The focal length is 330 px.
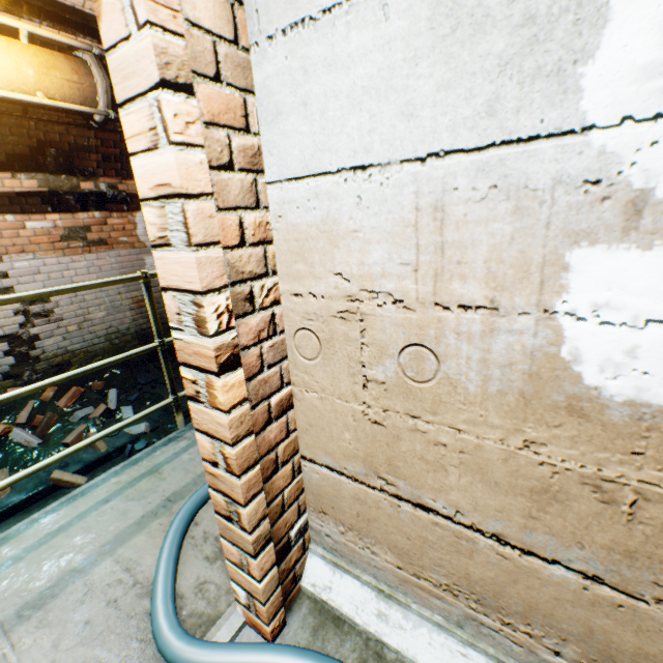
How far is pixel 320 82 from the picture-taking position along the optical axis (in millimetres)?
805

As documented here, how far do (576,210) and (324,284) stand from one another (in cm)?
60

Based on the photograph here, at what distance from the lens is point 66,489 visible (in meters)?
3.50

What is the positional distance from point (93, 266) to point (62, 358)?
136 cm

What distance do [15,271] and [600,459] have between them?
565cm

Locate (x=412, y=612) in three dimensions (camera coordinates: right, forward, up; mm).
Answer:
(289, 1180, -1001)

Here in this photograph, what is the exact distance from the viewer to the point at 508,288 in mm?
716

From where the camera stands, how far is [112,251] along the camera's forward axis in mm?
4934

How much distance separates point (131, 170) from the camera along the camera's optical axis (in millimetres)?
4875

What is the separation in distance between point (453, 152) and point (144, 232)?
5725mm

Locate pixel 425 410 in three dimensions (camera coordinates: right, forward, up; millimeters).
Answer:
(261, 922, -221)

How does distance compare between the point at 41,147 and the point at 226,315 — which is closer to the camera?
the point at 226,315

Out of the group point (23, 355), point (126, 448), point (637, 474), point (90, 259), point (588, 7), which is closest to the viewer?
point (588, 7)

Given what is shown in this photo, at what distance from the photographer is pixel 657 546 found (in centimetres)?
71

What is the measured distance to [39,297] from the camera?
1.83 m

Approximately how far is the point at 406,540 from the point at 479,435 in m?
0.52

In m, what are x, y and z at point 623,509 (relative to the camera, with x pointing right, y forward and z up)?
(0.64, 0.72, -0.39)

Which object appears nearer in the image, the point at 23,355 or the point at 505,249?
the point at 505,249

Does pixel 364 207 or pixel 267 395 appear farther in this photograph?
pixel 267 395

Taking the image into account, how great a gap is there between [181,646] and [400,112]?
1806mm

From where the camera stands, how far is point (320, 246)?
948 millimetres

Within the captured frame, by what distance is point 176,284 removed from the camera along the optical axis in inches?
34.0

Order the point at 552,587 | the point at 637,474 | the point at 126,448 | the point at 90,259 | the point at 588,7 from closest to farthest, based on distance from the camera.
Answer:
the point at 588,7
the point at 637,474
the point at 552,587
the point at 126,448
the point at 90,259
